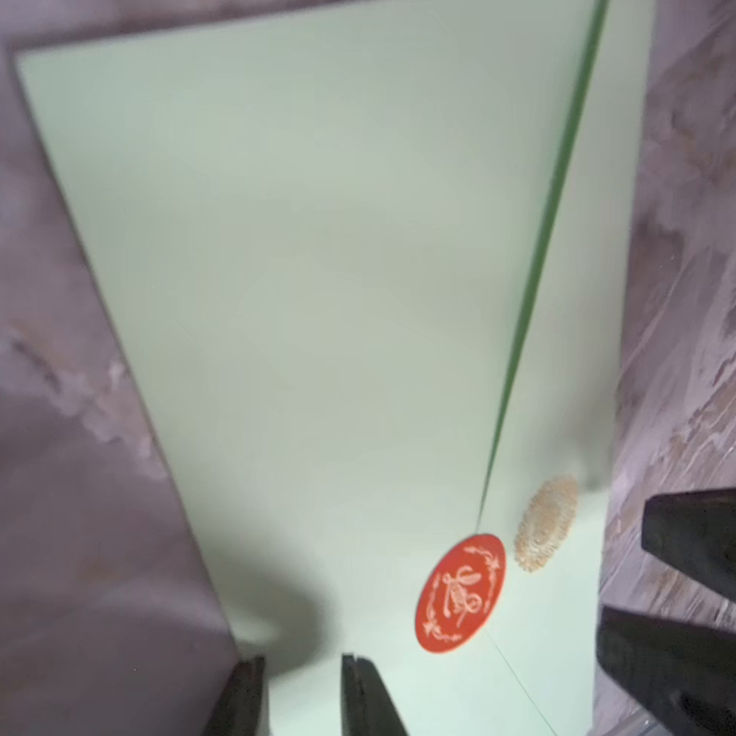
Question: At a constant speed, which of the red seal or the light green envelope would the camera reach later if heading straight for it?
(a) the light green envelope (b) the red seal
Answer: (b) the red seal

Question: To crop this photo so the red seal stays in but the light green envelope is cut off, which side should I trim from, right or left?
(a) right (b) left
Answer: (b) left

Question: Applying a synthetic depth-of-field filter focused right near the lens, which would lose less detail, the light green envelope or the red seal?
(a) the light green envelope (b) the red seal
Answer: (a) the light green envelope

Question: After a horizontal flip of the picture, which one should I tell a viewer is the rightmost, the red seal or the light green envelope?
(a) the light green envelope (b) the red seal
Answer: (a) the light green envelope

